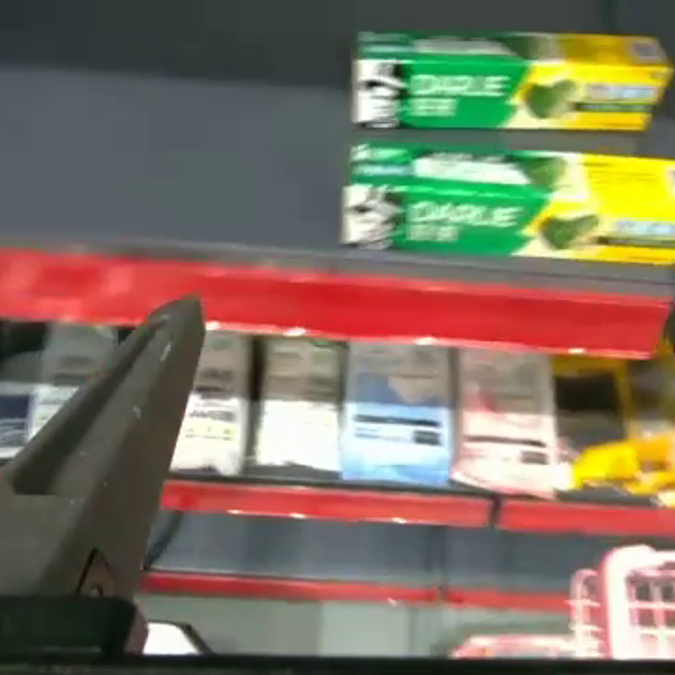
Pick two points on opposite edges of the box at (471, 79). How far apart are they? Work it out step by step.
Physical span: about 18.6 cm
Edge pixels: (355, 78), (666, 82)
Apparent span = sqrt((666 - 355)^2 + (82 - 78)^2) = 311 px
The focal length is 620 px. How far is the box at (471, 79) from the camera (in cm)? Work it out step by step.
Depth = focal length * physical span / apparent span = 620 * 18.6 / 311 = 37.1 cm
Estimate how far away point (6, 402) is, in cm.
66.6
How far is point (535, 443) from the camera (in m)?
0.71
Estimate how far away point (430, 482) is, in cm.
68.4
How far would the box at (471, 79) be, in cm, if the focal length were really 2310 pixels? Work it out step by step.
Depth = focal length * physical span / apparent span = 2310 * 18.6 / 311 = 138.2 cm
